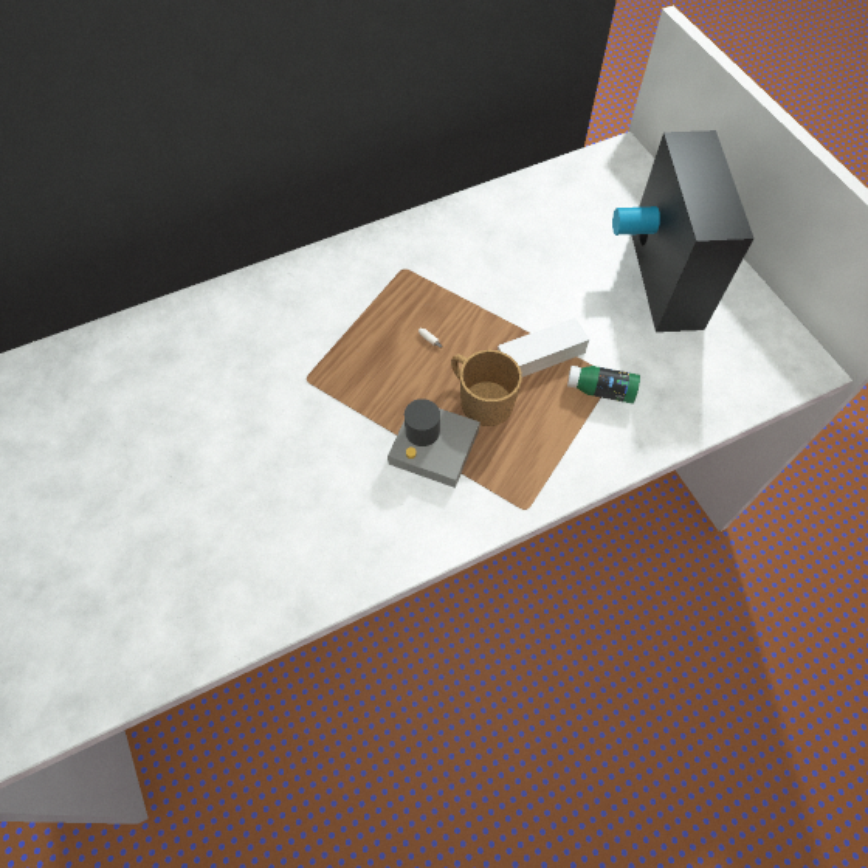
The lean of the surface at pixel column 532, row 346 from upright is 90°.
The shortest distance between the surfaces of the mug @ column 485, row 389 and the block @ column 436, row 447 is 0.6 centimetres.
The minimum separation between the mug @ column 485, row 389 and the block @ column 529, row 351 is 0.9 centimetres.
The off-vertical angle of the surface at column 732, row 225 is 90°.
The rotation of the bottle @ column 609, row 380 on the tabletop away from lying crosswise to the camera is 14°.
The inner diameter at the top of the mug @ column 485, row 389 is 7.6 centimetres.
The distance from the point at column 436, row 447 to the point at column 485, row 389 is 12.8 centimetres.
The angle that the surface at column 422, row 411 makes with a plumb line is 90°.
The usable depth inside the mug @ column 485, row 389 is 7.0 centimetres.
